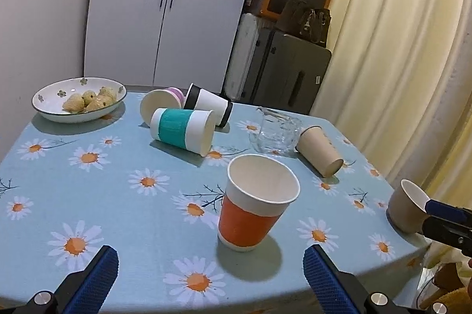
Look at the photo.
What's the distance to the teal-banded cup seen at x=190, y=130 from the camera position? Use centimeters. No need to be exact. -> about 35 centimeters
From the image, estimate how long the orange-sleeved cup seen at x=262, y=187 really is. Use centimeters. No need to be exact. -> about 10 centimeters
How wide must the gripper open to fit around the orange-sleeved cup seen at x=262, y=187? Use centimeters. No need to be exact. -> about 6 centimeters
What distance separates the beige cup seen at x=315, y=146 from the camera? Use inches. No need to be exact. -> about 17 inches
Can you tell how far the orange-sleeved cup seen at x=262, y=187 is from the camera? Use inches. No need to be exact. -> about 10 inches
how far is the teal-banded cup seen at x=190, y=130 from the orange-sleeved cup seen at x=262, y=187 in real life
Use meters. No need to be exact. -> about 0.15 meters
